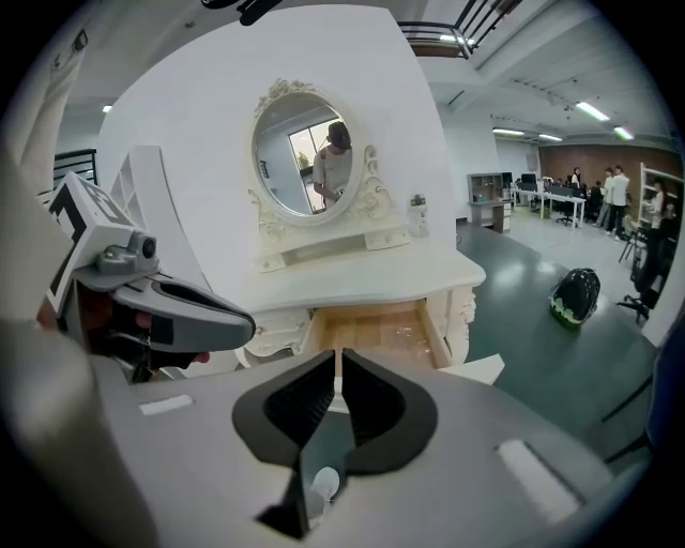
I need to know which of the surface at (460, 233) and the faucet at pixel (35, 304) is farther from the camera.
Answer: not found
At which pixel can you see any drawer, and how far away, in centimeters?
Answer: (374, 331), 45.4 cm
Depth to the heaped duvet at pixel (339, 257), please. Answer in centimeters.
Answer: can't see any heaped duvet
